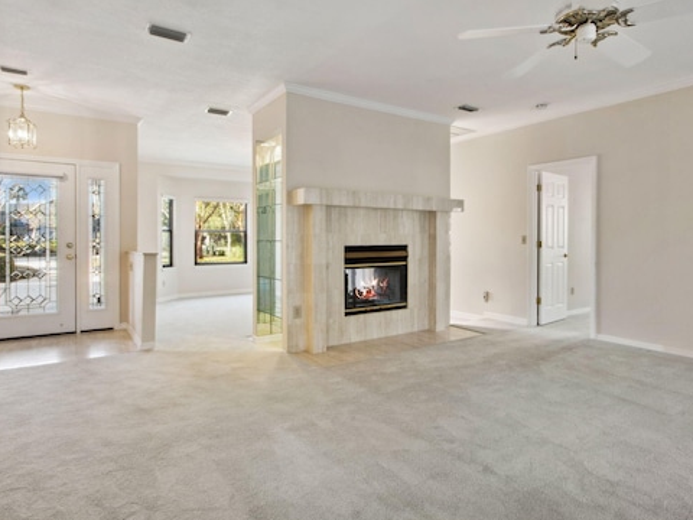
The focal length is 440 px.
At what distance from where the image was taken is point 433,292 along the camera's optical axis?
5.51 m

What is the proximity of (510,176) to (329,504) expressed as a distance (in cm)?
517

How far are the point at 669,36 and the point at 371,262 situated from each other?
3376mm

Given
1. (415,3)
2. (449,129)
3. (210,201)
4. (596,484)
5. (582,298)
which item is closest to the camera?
(596,484)

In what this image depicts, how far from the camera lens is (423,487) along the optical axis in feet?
6.88

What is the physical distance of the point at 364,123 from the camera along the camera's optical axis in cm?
500

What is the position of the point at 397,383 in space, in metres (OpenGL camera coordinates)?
(0.43, -1.00, -3.59)

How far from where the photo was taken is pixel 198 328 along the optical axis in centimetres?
607

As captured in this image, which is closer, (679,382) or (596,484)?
(596,484)

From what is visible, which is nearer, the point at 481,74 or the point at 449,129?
the point at 481,74

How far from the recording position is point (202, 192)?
31.1ft

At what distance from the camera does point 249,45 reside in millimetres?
3544

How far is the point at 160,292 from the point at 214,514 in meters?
7.48

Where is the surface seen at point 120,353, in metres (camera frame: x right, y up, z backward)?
(-2.30, -0.95, -4.72)

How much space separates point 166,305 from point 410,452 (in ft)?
22.8

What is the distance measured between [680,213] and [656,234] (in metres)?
0.31

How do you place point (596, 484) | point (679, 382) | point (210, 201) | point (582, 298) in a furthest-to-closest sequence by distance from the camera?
point (210, 201)
point (582, 298)
point (679, 382)
point (596, 484)

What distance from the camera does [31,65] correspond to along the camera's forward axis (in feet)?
13.5

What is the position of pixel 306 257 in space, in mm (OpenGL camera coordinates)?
(-405, 28, -4669)

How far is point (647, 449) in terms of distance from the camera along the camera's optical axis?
2.38 m

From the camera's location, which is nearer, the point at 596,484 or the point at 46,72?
the point at 596,484

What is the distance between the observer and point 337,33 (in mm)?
3296

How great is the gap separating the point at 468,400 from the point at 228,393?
5.93ft
